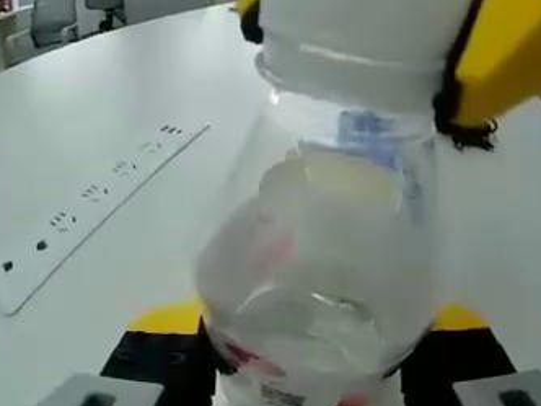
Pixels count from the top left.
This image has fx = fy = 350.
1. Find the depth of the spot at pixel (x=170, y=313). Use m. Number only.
0.103
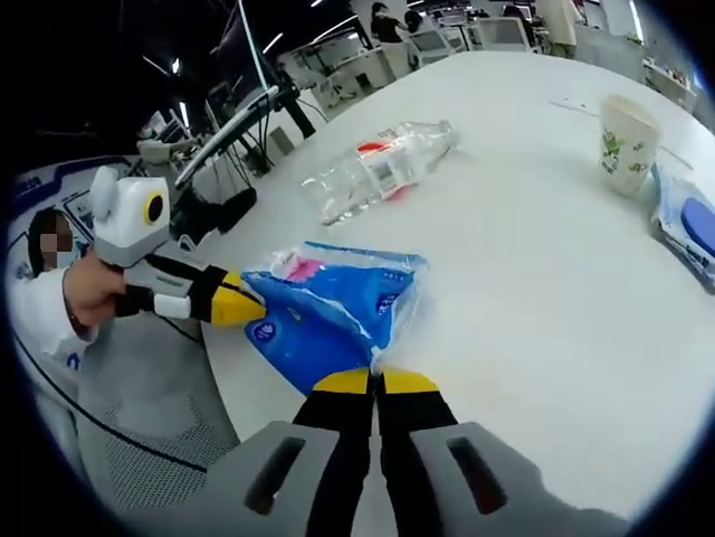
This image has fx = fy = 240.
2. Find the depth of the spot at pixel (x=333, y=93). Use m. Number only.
3.720
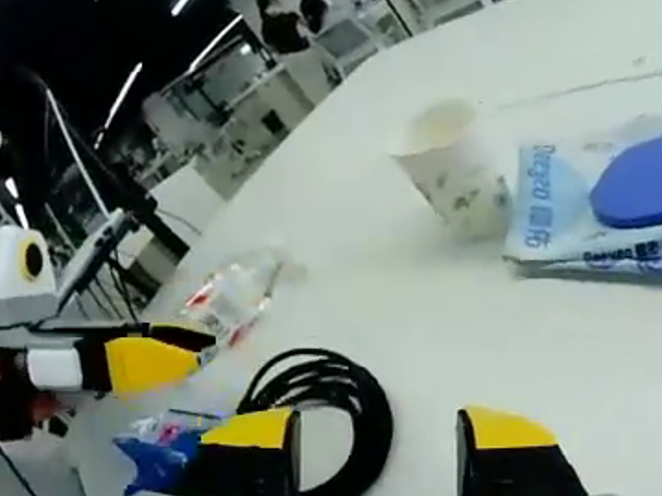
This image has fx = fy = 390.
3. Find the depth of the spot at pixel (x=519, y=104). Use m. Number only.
0.350
